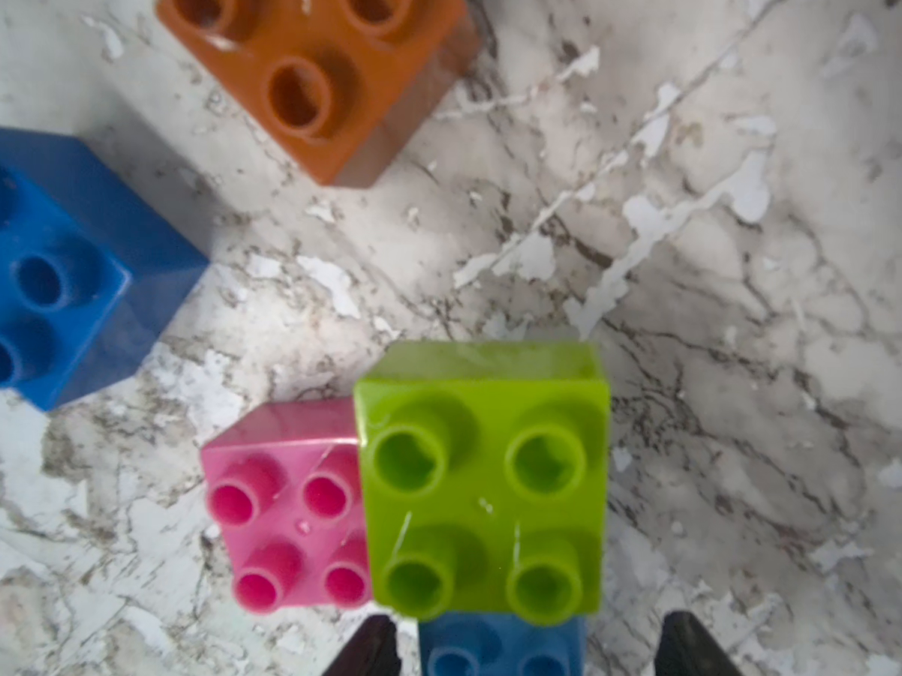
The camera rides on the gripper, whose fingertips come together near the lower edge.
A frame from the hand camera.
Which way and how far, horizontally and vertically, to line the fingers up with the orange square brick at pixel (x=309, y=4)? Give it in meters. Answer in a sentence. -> Move 0.028 m left and 0.097 m up to align with the orange square brick at pixel (x=309, y=4).
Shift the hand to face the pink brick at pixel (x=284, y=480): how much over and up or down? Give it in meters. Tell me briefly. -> 0.041 m left and 0.032 m up, roughly.
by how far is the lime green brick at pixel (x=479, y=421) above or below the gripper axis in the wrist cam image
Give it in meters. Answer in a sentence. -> Shift 0.052 m up to line up.
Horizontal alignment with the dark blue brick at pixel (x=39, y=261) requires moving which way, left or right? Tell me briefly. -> Left, as far as I can tell.
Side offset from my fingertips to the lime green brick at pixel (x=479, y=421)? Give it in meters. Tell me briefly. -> Probably 0.005 m left.
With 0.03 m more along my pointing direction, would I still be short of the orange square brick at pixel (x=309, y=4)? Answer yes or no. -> no
